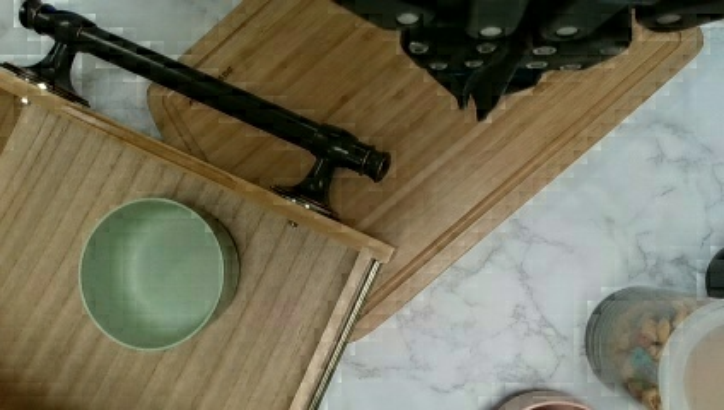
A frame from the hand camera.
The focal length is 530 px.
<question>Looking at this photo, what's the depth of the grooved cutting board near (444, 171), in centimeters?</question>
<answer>45.6</answer>
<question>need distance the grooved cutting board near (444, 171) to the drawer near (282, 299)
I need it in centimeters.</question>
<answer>17.6</answer>
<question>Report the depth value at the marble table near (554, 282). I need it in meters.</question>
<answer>0.454</answer>
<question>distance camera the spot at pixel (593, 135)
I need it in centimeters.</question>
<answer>45.2</answer>
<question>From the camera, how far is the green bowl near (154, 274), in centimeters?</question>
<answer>44.4</answer>
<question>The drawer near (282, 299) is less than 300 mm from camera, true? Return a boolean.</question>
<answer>False</answer>
